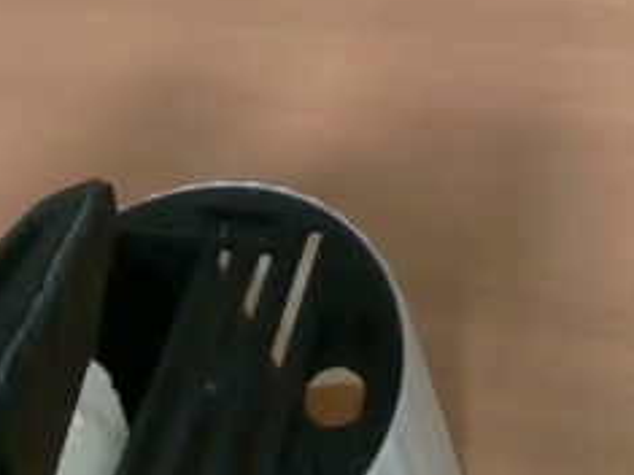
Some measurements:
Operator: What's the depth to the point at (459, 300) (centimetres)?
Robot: 52.9 cm
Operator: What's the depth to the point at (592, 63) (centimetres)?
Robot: 62.2 cm
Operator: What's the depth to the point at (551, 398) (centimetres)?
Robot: 48.3 cm
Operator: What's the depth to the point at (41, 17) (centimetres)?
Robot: 79.1 cm
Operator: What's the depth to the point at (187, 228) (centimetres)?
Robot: 33.6 cm
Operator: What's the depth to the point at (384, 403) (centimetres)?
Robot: 28.3 cm
